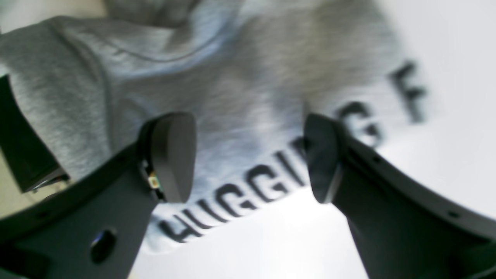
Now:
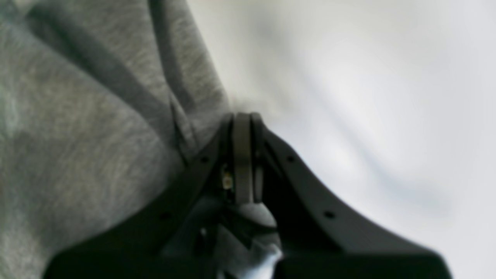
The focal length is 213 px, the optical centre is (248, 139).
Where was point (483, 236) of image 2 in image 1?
out of view
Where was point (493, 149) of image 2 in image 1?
out of view
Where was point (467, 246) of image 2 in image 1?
out of view
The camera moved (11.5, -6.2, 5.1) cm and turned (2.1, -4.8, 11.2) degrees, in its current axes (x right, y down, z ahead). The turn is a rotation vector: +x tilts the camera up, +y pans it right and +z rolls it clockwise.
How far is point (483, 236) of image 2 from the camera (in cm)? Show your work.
Same point in image 1: out of view, so can't triangulate
Estimated depth ~ 10.2 cm
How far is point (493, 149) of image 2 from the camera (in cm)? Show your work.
Same point in image 1: out of view, so can't triangulate
Estimated depth ~ 9.6 cm
